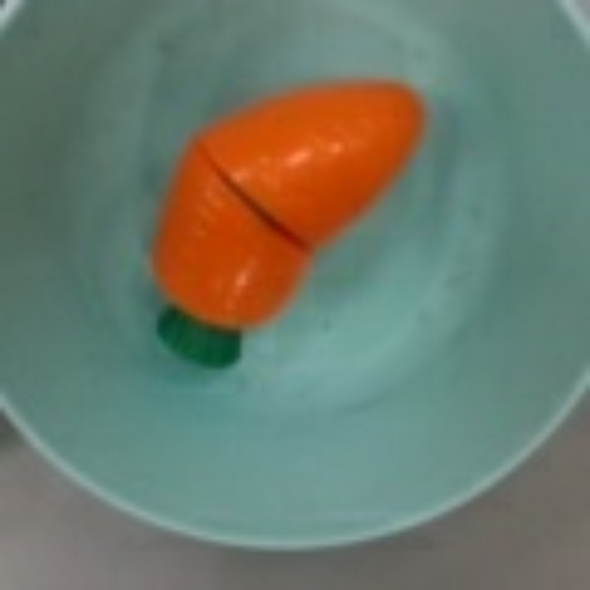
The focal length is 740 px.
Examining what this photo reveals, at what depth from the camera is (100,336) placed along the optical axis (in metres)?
0.17

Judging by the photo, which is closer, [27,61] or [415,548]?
[27,61]

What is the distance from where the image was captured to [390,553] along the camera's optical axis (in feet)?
0.73

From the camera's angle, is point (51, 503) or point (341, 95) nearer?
point (341, 95)

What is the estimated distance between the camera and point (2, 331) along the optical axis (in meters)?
0.15

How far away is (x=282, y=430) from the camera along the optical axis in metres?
0.18

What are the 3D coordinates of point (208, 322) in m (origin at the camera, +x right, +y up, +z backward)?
(-0.024, -0.001, -0.162)

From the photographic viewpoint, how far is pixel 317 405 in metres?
0.19

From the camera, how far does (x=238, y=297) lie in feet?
0.51

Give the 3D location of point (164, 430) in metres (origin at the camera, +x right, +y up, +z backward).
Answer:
(-0.036, -0.026, -0.174)

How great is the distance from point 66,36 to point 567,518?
18.3cm

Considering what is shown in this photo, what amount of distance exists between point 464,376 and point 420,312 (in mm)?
22

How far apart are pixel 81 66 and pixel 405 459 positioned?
0.11m

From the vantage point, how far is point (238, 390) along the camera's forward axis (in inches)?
7.51

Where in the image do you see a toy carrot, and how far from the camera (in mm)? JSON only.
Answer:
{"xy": [277, 208], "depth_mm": 148}

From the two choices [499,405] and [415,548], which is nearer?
[499,405]

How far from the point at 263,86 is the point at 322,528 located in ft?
0.33

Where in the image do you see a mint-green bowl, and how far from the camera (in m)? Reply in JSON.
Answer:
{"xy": [110, 454], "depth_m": 0.159}

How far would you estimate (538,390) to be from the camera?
0.16m
